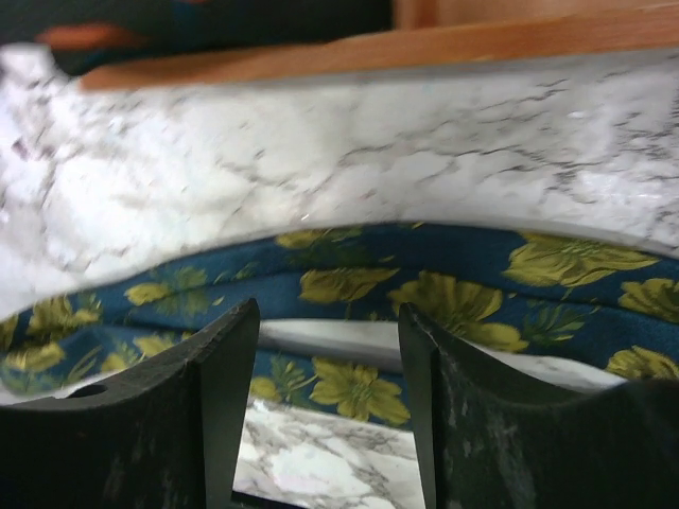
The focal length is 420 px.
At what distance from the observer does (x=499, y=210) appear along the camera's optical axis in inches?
5.36

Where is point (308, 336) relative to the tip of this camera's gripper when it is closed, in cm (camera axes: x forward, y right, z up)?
(3.4, -0.9, -1.5)

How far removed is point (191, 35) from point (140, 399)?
63mm

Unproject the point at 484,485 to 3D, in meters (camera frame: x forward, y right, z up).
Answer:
(0.064, 0.022, -0.036)

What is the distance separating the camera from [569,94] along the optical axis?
11.7cm

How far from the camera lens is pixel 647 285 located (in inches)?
5.00

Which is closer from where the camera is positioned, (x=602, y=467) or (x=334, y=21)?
(x=602, y=467)

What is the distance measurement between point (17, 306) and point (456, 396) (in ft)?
0.899

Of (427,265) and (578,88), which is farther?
(427,265)

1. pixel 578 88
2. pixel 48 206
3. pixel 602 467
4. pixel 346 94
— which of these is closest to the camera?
pixel 602 467

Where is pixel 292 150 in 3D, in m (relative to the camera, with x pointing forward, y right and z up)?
(0.150, -0.018, 0.039)

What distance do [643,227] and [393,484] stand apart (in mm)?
161

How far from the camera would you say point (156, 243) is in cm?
18.9

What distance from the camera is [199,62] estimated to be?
0.093m

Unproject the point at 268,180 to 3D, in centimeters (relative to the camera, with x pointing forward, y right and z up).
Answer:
(15.8, -2.8, 2.9)

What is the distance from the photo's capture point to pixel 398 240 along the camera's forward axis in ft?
0.484

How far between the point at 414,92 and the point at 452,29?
0.053 meters

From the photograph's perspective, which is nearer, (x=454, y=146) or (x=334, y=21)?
(x=334, y=21)

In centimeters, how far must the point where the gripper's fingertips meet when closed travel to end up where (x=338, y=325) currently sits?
2.8

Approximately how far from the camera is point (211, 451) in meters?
0.098

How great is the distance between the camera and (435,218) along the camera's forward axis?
0.144 metres

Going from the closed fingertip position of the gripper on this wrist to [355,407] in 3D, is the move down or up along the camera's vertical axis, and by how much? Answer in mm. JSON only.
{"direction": "down", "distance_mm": 45}

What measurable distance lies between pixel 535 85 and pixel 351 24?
65mm

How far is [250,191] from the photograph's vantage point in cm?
16.2

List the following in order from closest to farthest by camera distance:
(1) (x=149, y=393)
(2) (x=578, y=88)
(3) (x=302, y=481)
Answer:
(1) (x=149, y=393) < (2) (x=578, y=88) < (3) (x=302, y=481)

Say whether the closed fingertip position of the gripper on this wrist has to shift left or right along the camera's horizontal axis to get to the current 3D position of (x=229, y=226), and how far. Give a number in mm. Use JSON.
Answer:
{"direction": "left", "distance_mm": 41}

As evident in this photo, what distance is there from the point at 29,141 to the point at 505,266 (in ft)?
0.693
